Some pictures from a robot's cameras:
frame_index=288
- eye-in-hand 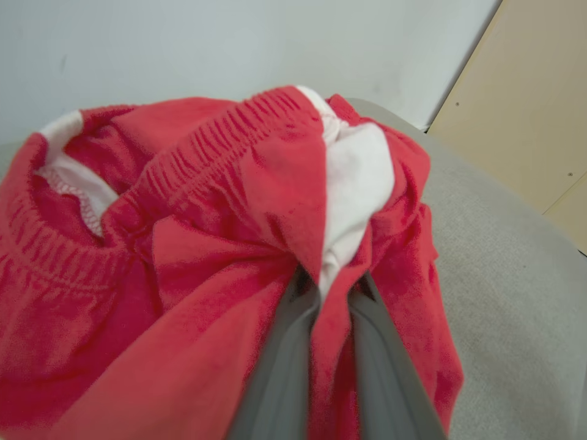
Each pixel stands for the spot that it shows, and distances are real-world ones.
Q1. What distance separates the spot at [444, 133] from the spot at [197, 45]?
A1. 110.2 cm.

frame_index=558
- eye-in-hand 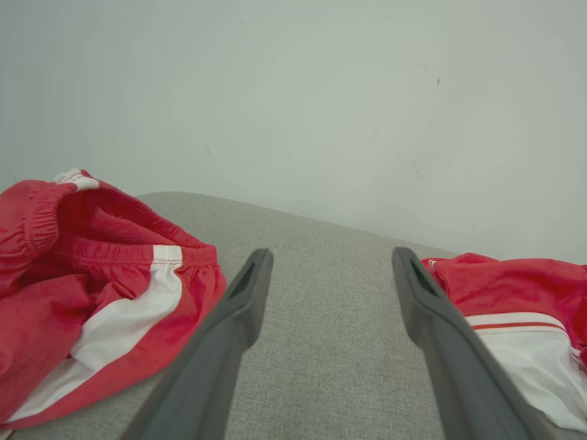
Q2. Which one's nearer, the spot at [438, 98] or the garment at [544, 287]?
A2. The garment at [544, 287].

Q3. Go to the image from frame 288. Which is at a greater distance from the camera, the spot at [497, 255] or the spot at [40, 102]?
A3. The spot at [40, 102].

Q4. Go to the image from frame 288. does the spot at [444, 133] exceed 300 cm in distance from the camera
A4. No.

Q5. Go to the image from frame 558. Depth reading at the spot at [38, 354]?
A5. 16.2 cm.

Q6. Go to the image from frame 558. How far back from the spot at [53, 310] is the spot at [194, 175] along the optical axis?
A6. 46.4 cm.

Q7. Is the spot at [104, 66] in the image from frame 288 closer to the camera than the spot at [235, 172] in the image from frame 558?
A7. Yes.

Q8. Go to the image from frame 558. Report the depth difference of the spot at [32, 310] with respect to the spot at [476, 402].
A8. 11.7 cm.

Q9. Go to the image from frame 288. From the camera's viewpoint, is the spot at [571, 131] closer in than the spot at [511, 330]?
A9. No.

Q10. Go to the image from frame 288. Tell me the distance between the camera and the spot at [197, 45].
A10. 43.6 cm.

